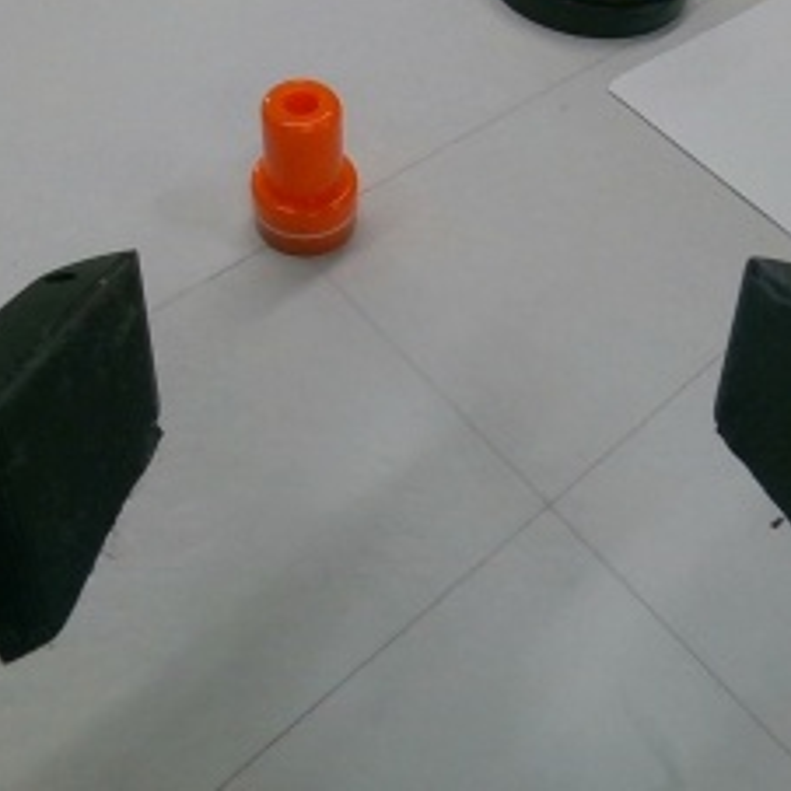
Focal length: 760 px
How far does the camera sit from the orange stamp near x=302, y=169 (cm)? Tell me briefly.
In camera coordinates, the orange stamp near x=302, y=169 has a depth of 17.0 cm.

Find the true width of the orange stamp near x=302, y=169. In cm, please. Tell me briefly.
The orange stamp near x=302, y=169 measures 2.4 cm across.

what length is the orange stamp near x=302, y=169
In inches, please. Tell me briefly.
The true length of the orange stamp near x=302, y=169, not its pixel size, is 1.6 in.

